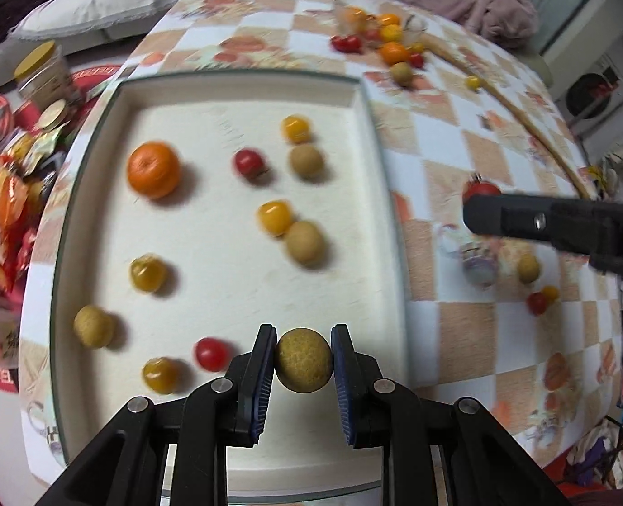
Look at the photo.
sensor-to-point (458, 139) distance ... 25.0 centimeters
viewer distance to point (154, 102) ... 19.3 centimeters
distant one of point (370, 231), point (162, 336) ... point (370, 231)
line length point (154, 102) to point (458, 139) ... 30.0 centimeters
measured depth of point (422, 226) ... 20.6 centimeters
point (422, 226) to point (370, 231) straight line ... 4.9 centimeters
depth at point (517, 201) ... 8.7 centimeters
point (110, 90) camera range ... 20.0 centimeters
